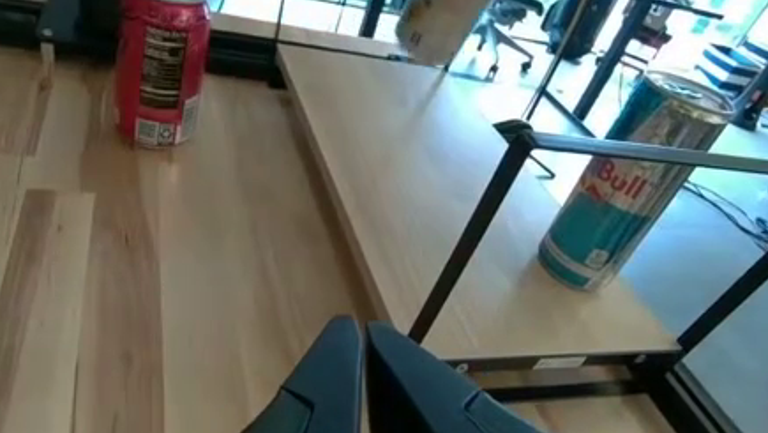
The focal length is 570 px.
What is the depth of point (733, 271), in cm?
232.4
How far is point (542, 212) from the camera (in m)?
0.450
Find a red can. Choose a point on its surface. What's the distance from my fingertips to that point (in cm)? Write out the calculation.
Where the fingertips would meet: pixel (375, 341), depth ~ 10.9 cm
Red can: pixel (165, 18), depth ~ 38.9 cm
Ahead = object depth - fingertip depth = 38.9 - 10.9 = 28.0 cm
Right of the fingertips ~ -11.6 cm
Down from the fingertips ~ -17.2 cm
Distance = sqrt(ahead**2 + right**2 + down**2) = sqrt(28.0**2 + (-11.6)**2 + (-17.2)**2) = 34.8 cm
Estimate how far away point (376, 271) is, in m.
0.345
